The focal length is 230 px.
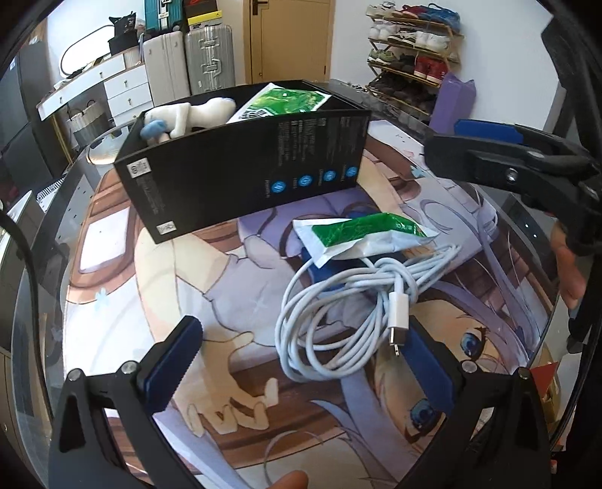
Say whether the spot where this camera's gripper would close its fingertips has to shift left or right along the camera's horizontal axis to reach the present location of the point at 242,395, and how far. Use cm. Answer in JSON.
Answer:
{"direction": "left", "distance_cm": 2.8}

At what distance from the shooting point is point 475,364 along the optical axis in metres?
0.06

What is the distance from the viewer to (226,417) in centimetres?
8.7

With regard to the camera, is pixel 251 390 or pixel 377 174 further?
pixel 377 174

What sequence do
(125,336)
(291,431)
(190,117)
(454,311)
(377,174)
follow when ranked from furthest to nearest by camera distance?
(377,174) > (190,117) > (454,311) > (125,336) > (291,431)

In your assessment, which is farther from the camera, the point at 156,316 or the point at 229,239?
the point at 229,239

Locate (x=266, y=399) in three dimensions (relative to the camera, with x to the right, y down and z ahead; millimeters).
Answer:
(-16, 73, 95)

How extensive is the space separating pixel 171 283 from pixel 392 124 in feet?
1.25

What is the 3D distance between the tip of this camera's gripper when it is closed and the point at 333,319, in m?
0.02

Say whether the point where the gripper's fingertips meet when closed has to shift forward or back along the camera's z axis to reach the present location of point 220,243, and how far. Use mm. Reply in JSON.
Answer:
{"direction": "forward", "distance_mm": 22}

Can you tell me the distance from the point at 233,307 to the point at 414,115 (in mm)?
1765

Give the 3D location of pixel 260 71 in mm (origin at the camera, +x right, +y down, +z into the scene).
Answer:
(-391, -1776, 1765)

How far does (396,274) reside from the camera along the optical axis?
0.10 meters

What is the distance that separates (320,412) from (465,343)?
10.0 centimetres

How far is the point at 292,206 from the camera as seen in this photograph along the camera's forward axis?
0.583 feet

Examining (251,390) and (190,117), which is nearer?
(251,390)

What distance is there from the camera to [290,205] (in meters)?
0.18

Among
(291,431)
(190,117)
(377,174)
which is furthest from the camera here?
(377,174)

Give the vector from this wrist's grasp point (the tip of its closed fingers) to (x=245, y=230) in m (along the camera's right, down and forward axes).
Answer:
(-0.038, -0.049, 0.031)

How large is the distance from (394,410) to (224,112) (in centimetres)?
25.7

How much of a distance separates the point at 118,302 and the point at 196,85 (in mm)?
1813

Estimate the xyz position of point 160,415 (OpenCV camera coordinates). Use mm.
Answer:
(-73, 86, 81)

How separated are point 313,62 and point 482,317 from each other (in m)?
2.71

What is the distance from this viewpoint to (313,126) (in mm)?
135

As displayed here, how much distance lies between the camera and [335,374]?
0.299 ft

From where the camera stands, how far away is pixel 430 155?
7.9 centimetres

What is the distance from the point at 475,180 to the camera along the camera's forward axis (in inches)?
2.69
